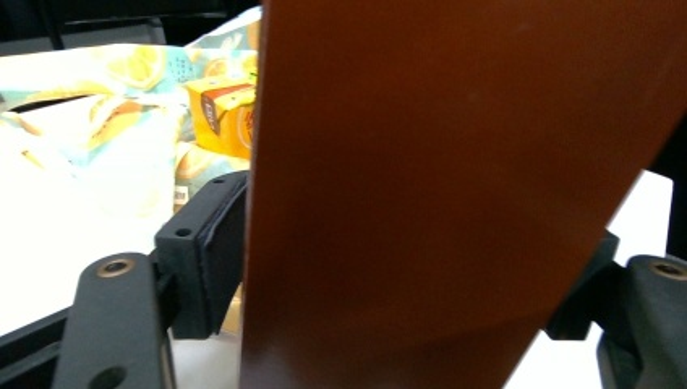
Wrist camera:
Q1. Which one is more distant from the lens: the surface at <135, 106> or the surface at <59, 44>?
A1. the surface at <59, 44>

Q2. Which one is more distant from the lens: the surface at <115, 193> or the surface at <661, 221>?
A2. the surface at <661, 221>

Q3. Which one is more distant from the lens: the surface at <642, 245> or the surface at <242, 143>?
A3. the surface at <642, 245>

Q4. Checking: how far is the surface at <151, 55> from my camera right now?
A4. around 225mm

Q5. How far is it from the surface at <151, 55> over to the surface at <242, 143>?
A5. around 104mm

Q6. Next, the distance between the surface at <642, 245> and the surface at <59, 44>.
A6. around 1084mm

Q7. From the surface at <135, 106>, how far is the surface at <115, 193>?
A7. around 62mm

